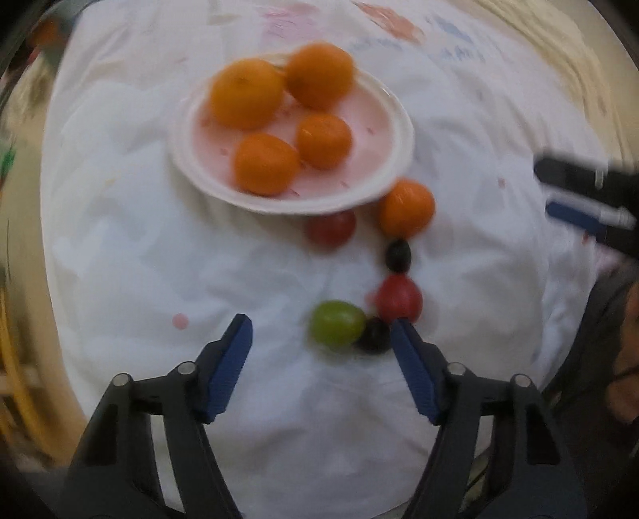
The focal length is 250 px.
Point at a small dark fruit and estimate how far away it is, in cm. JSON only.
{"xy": [398, 253], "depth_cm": 16.4}
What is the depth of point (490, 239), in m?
0.17
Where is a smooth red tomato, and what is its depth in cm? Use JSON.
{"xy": [398, 298], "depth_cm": 14.0}
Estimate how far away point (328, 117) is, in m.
0.16
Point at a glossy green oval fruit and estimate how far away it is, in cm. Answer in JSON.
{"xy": [338, 323], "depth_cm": 13.5}
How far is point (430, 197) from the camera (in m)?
0.15
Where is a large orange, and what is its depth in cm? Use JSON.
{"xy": [247, 92], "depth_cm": 14.3}
